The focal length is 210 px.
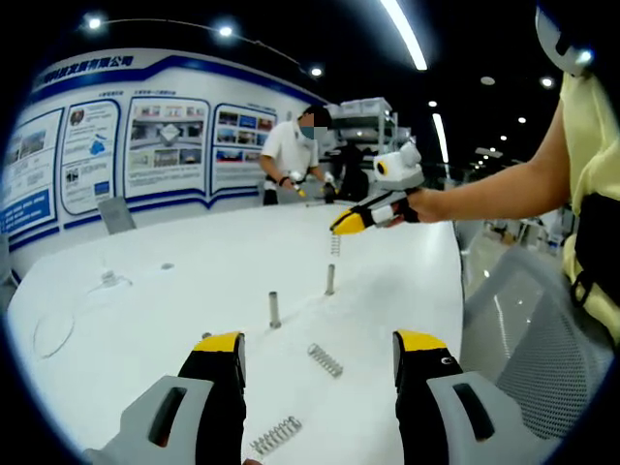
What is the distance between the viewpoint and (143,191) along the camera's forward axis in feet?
4.766

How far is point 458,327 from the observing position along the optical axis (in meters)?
0.260

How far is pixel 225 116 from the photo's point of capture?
6.377 feet

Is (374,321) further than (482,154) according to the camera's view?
No

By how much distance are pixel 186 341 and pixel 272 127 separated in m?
2.915

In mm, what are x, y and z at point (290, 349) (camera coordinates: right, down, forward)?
(-33, 144, 238)

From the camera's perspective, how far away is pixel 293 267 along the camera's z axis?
47.5cm

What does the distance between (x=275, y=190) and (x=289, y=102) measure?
6.630 ft

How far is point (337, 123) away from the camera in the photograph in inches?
102.53

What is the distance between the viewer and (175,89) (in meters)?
1.335

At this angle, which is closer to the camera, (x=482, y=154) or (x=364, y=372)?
(x=364, y=372)

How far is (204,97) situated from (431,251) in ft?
8.241

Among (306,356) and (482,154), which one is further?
(482,154)

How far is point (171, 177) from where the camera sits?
1678mm

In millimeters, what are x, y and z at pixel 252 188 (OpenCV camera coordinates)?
(-836, -657, 2581)

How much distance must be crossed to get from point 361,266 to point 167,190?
2.095 metres

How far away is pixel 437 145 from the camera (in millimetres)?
3824
